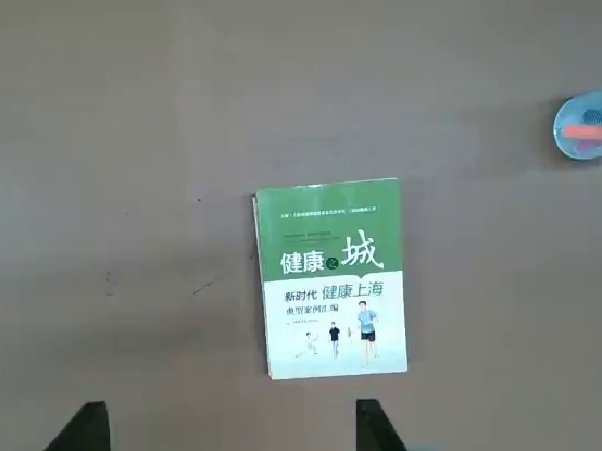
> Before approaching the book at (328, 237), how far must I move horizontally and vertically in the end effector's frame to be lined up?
Right: 9.2 cm, up: 3.4 cm
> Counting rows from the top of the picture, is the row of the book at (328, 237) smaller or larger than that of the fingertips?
Smaller
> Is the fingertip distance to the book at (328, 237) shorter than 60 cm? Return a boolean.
True
